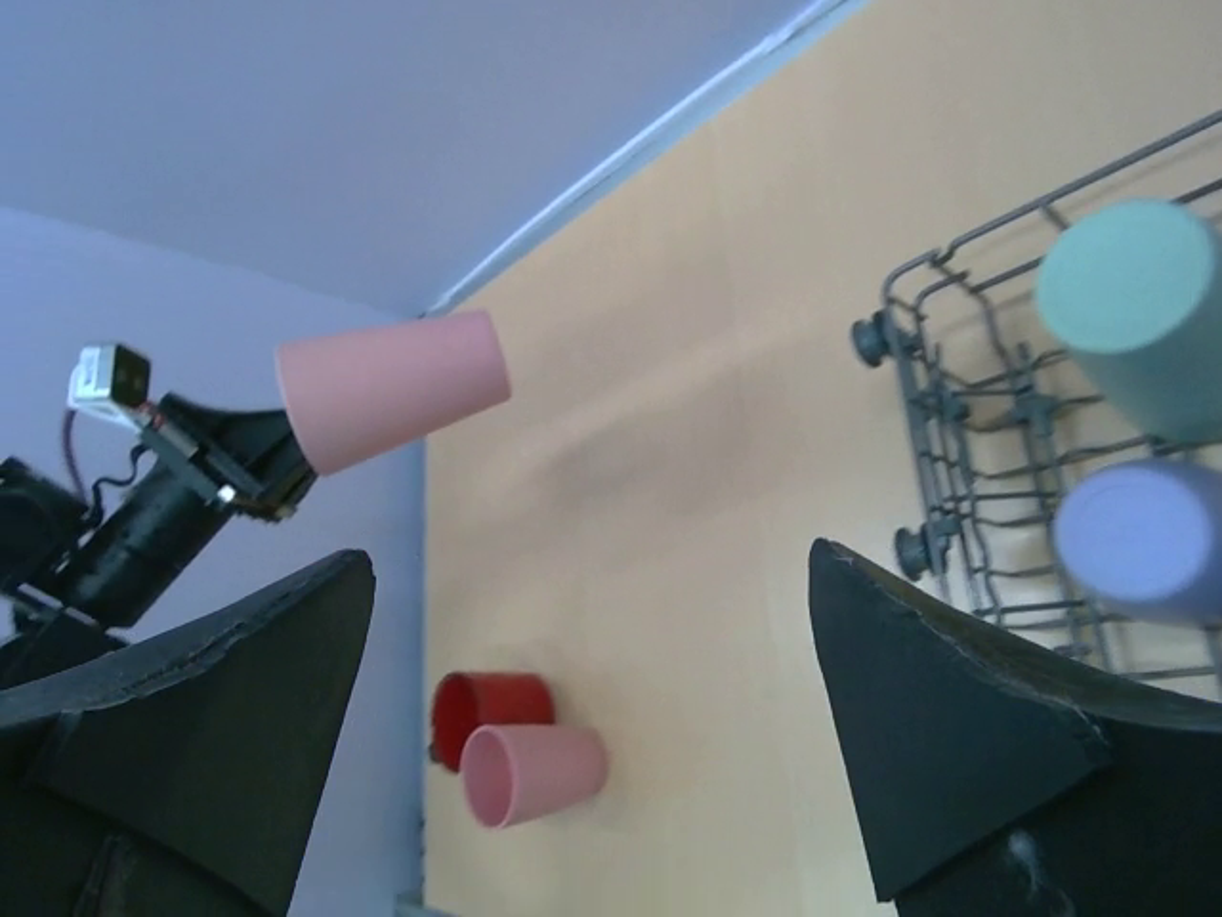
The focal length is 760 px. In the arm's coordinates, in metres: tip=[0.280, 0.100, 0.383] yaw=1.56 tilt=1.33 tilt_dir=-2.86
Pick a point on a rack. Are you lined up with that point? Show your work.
Rack: at (1007, 425)
Going straight down, the gripper lands at: (1150, 645)
Offset right in the image ≈ -0.044 m
Offset up in the image ≈ 0.129 m
Image right, in the arm's axes = (cos(yaw), sin(yaw)) = (cos(1.56), sin(1.56)) = (0.011, 1.000)
Image up, in the arm's axes = (-sin(yaw), cos(yaw)) = (-1.000, 0.011)
Move = offset right * image right + offset up * image up = -0.044 * (0.011, 1.000) + 0.129 * (-1.000, 0.011) = (-0.129, -0.043) m
Target = tip + move = (0.280, 0.100) + (-0.129, -0.043) = (0.151, 0.057) m
Distance to move = sqrt((-0.129)^2 + (-0.043)^2) = 0.136 m
Lined up (within 0.02 m)? 0.136 >= 0.02, so no
